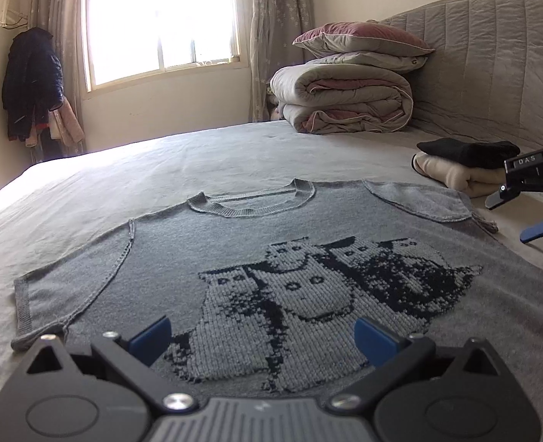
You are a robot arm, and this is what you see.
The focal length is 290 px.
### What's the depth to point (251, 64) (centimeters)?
204.0 centimetres or so.

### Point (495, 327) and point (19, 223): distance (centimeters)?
Looks like 77.0 centimetres.

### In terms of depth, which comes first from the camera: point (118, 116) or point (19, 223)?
Point (19, 223) is closest.

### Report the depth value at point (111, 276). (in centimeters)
24.1 centimetres or so.

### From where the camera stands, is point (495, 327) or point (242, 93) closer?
It looks like point (495, 327) is nearer.

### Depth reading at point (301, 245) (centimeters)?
Close to 28.3 centimetres.

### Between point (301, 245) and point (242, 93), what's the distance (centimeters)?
~226.5 centimetres

